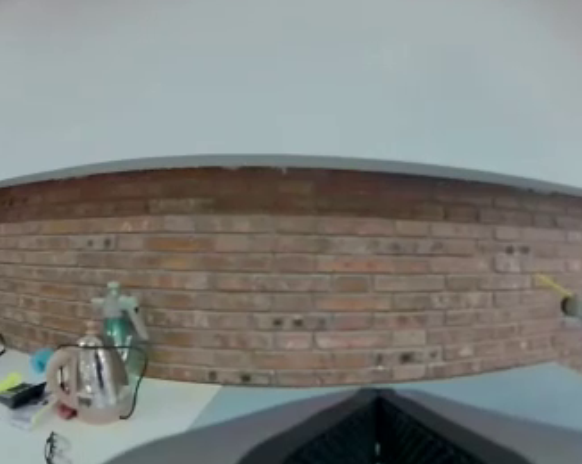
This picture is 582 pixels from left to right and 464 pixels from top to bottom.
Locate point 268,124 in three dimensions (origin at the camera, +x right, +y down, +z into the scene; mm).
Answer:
(-64, -279, 709)

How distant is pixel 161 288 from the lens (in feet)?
2.756

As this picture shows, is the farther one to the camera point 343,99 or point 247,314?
point 247,314

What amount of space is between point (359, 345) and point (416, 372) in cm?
20.9

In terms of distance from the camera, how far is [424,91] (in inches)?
26.28

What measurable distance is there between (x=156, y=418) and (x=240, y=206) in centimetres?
61.1

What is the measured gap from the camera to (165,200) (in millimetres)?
870

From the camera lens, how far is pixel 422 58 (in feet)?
2.231

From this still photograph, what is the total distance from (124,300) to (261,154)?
1.865 feet

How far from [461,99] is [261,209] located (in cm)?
67.2

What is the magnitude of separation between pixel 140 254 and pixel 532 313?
1.341 metres

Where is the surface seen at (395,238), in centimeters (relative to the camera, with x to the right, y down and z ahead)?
(30.7, 1.5, 76.8)

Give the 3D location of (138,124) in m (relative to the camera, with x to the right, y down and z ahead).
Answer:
(-0.448, -0.310, 0.763)

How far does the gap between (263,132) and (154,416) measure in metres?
0.759

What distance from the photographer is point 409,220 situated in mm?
768

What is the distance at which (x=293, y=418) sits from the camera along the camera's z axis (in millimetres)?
79

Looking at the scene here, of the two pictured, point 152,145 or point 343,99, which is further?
point 152,145

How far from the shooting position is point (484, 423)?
2.24 inches

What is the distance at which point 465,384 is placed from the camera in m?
0.626

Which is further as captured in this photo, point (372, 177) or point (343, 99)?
point (372, 177)

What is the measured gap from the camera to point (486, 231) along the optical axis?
732 mm
